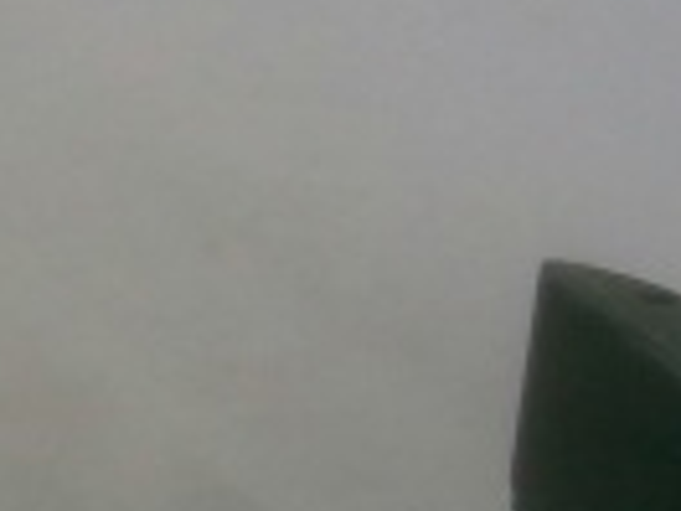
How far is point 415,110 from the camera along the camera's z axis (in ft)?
0.621

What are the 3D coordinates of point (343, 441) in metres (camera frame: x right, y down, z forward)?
(0.000, 0.024, 0.149)

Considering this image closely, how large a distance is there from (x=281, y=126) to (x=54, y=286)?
0.048 metres

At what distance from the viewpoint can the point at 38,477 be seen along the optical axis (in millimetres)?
140

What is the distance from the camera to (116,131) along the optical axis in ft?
0.594

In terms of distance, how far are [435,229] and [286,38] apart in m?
0.048

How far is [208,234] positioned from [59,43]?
52 millimetres

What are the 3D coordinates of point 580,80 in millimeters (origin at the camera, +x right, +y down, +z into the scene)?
(38, -29, 197)

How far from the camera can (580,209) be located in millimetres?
179

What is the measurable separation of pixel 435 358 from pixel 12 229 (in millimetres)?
65

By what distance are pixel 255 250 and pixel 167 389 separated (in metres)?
0.027

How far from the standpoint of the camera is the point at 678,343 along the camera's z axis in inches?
3.51

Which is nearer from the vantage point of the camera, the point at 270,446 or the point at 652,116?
the point at 270,446

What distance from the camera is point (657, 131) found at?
191mm

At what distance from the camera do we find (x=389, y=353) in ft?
0.520

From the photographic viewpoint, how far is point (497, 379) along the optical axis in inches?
6.22

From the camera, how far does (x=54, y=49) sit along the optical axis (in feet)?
0.630

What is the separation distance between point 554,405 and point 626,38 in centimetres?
12.0

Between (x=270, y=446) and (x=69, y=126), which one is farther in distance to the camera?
(x=69, y=126)

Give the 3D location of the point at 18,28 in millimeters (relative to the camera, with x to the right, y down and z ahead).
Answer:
(-58, -41, 195)
